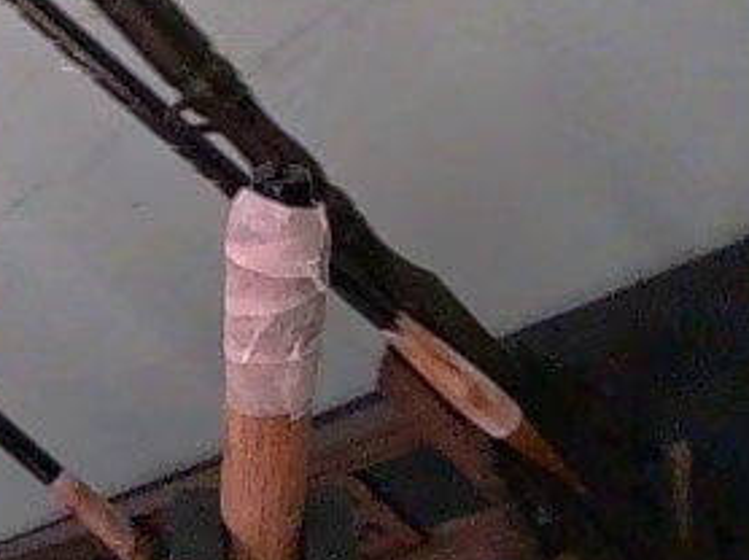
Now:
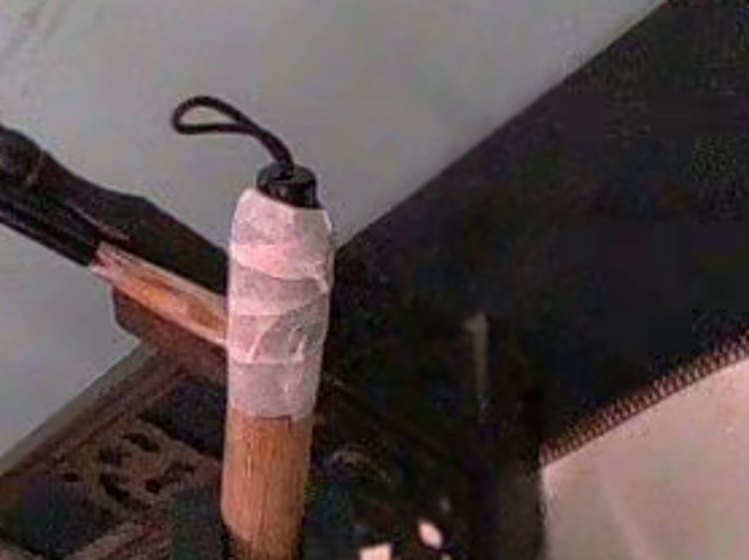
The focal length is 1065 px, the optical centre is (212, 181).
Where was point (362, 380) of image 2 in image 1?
[594, 488]
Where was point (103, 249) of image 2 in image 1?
[403, 317]
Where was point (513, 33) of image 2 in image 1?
[736, 171]
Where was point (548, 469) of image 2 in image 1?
out of view
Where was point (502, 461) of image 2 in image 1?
out of view
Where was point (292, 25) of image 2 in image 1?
[519, 118]
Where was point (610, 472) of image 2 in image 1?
out of view
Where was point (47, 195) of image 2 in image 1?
[354, 253]
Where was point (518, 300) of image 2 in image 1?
[710, 433]
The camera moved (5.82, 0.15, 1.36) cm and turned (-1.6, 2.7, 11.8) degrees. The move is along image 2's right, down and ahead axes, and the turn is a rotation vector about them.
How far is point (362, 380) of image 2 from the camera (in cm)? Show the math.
Same point in image 1: (594, 488)
Lens distortion: small
With the camera's turn undone = (594, 488) rotated by (1.6, -2.7, -11.8) degrees = (586, 374)
Disparity in x = 586 - 362 = 224 px
Pixels from centre = 586 - 212 = 374 px
Depth = (focal length * move right - pixels from centre * move ahead) / disparity = (1065 * 5.82 - 374 * 1.36) / 224 = (6198.3 - 508.64) / 224 = 5689.66 / 224 = 25.4 cm
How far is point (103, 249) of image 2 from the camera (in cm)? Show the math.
Same point in image 1: (403, 317)
Lens distortion: small
With the camera's turn undone = (403, 317) rotated by (1.6, -2.7, -11.8) degrees = (372, 250)
Disparity in x = 372 - 103 = 269 px
Pixels from centre = 372 - 212 = 160 px
Depth = (focal length * move right - pixels from centre * move ahead) / disparity = (1065 * 5.82 - 160 * 1.36) / 269 = (6198.3 - 217.6) / 269 = 5980.7 / 269 = 22.2 cm
